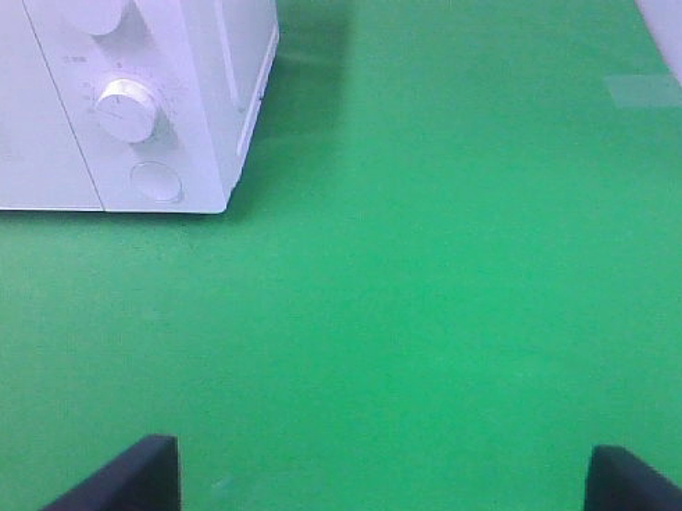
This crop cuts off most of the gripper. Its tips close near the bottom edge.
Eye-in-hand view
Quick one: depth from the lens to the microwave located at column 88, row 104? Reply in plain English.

The microwave located at column 88, row 104 sits about 46.5 centimeters away.

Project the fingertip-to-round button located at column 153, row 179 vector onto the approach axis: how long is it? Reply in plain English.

About 40.9 centimeters along the axis.

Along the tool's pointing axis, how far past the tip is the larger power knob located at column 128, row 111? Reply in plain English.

The larger power knob located at column 128, row 111: 36.7 centimeters.

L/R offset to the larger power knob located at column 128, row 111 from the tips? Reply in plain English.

Probably 16.0 centimeters left.

